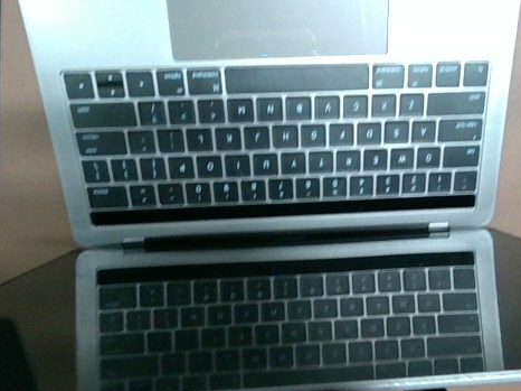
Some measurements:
vertical offset, wrist-cam image, gripper line to the laptop at pixel column 244, row 81
Nudge it 13 cm up.
What's the camera's distance to the laptop at pixel column 244, row 81?
The camera is 27 cm from the laptop at pixel column 244, row 81.
lateral offset of the laptop at pixel column 244, row 81 from the gripper fingers?
It comes to 3 cm left.
